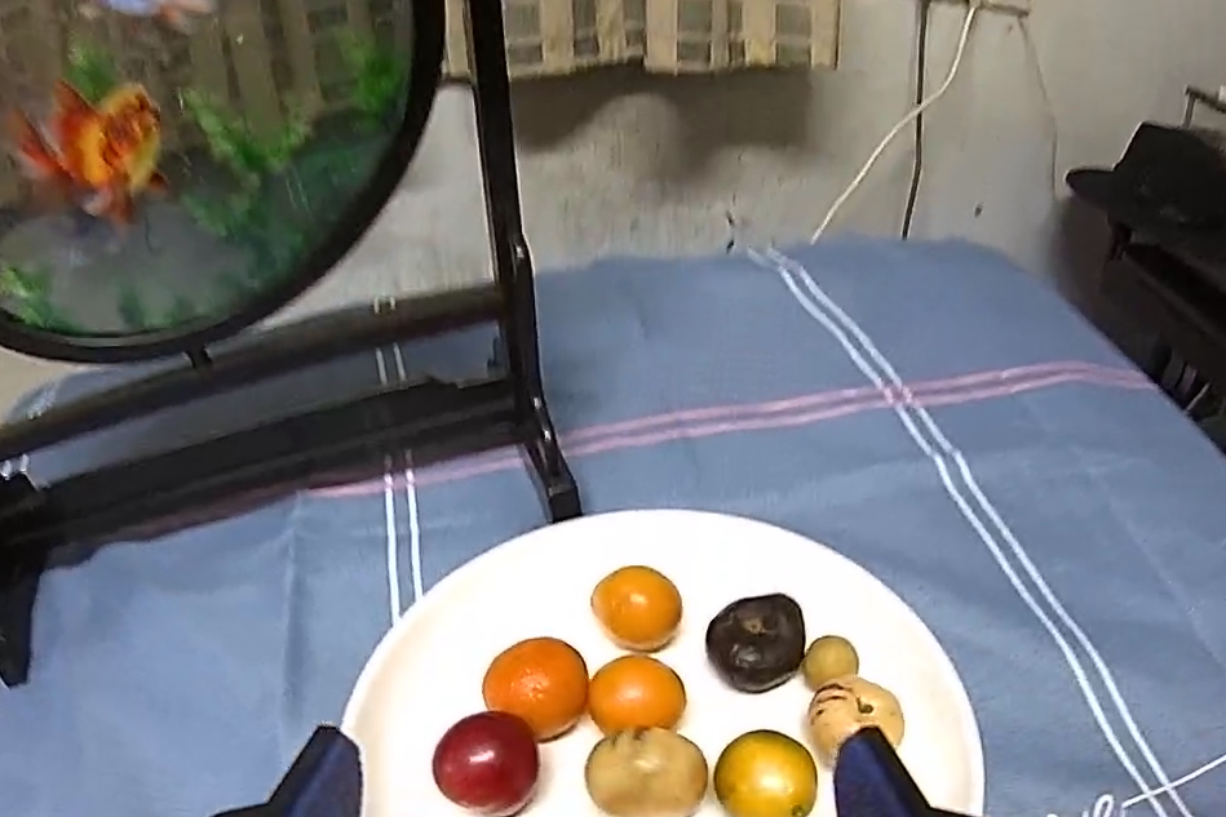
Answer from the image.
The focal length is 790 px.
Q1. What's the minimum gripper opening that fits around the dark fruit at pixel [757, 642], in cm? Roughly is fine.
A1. 4 centimetres

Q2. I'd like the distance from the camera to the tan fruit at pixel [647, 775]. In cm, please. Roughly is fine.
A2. 28 centimetres

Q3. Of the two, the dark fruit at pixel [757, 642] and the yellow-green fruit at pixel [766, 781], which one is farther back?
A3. The dark fruit

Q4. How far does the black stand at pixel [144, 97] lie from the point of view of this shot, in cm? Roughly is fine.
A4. 27 centimetres

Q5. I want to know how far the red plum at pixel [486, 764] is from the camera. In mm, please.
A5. 280 millimetres

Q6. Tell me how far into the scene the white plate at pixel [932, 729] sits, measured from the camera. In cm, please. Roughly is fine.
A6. 30 centimetres

